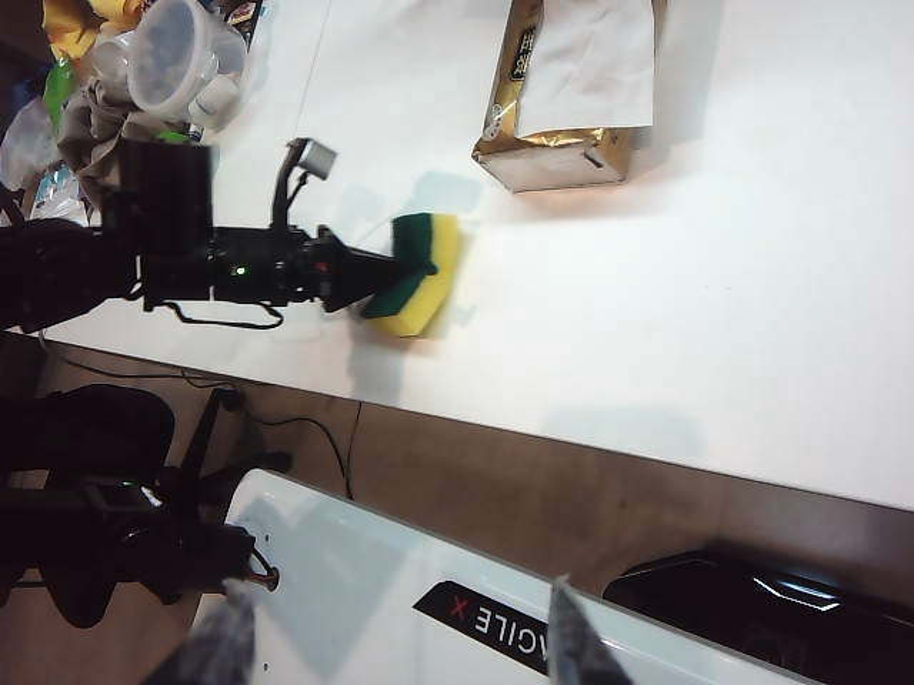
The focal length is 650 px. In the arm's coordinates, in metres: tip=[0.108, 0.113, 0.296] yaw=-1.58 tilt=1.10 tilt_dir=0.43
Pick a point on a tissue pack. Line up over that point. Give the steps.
Tissue pack: pixel (563, 157)
Where the gripper would land: (851, 610)
Error right in the picture ≈ -0.104 m
Error up in the picture ≈ 0.267 m
Picture right, in the arm's axes = (cos(yaw), sin(yaw)) = (cos(-1.58), sin(-1.58)) = (-0.009, -1.000)
Picture up, in the arm's axes = (-sin(yaw), cos(yaw)) = (1.000, -0.009)
Move = error right × picture right + error up × picture up = -0.104 × (-0.009, -1.000) + 0.267 × (1.000, -0.009) = (0.268, 0.102) m
Goal = tip + move = (0.108, 0.113) + (0.268, 0.102) = (0.376, 0.215) m
Length of the move = √(0.268² + 0.102²) = 0.287 m
Lined up before moving (within 0.02 m)? 0.287 ≥ 0.02, so no
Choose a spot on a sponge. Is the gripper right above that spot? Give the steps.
Sponge: pixel (402, 310)
Where the gripper would land: (851, 610)
Error right in the picture ≈ -0.274 m
Error up in the picture ≈ 0.216 m
Picture right, in the arm's axes = (cos(yaw), sin(yaw)) = (cos(-1.58), sin(-1.58)) = (-0.009, -1.000)
Picture up, in the arm's axes = (-sin(yaw), cos(yaw)) = (1.000, -0.009)
Move = error right × picture right + error up × picture up = -0.274 × (-0.009, -1.000) + 0.216 × (1.000, -0.009) = (0.218, 0.272) m
Goal = tip + move = (0.108, 0.113) + (0.218, 0.272) = (0.326, 0.385) m
Length of the move = √(0.218² + 0.272²) = 0.349 m
Lined up (within 0.02 m)? 0.349 ≥ 0.02, so no
